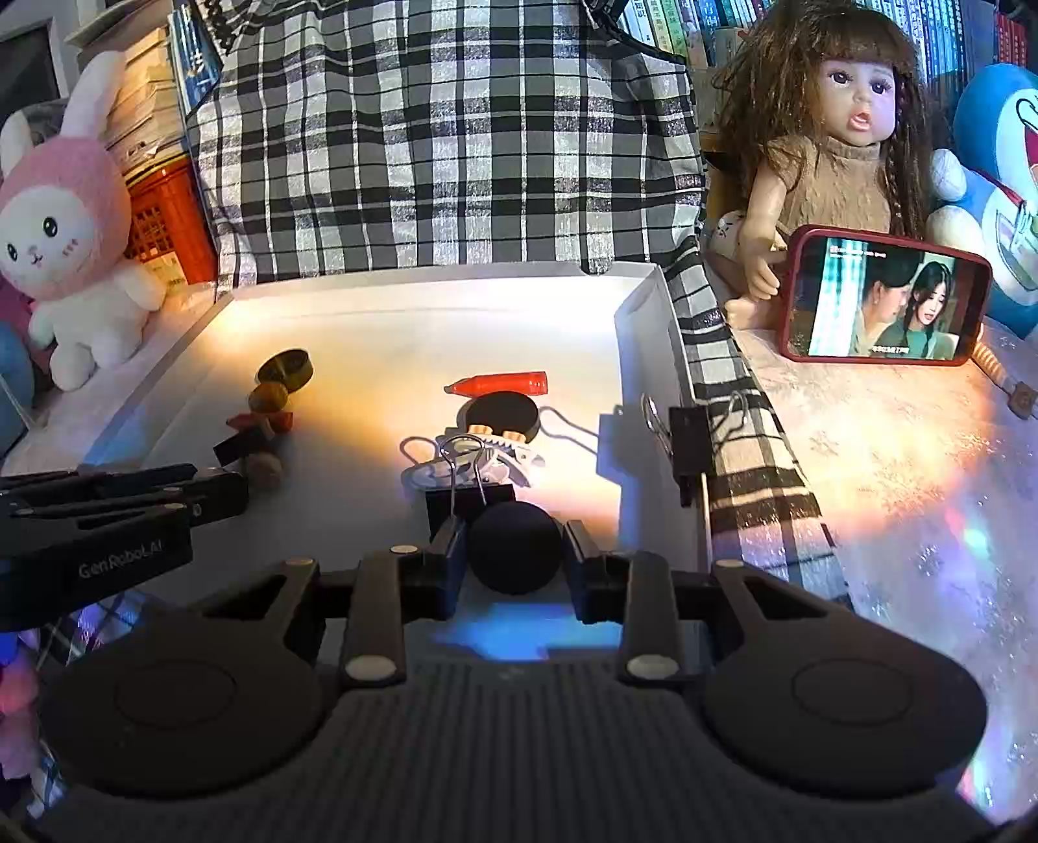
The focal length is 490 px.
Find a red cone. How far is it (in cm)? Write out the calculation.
Location: (500, 384)
Edges: (444, 387), (546, 382)
Span in pixels = √((546 − 444)² + (387 − 382)²) = 102 px
True span ≈ 5.2 cm
Depth = focal length × true span / span in pixels = 490 × 5.2 / 102 = 25.0 cm
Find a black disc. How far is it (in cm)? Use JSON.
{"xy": [503, 415], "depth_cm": 21.7}
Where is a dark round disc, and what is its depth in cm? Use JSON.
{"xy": [516, 548], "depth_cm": 13.7}
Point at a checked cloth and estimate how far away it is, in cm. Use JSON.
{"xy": [455, 143], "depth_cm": 29.9}
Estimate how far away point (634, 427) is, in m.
0.211
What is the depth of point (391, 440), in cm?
22.2
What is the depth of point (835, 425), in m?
0.204
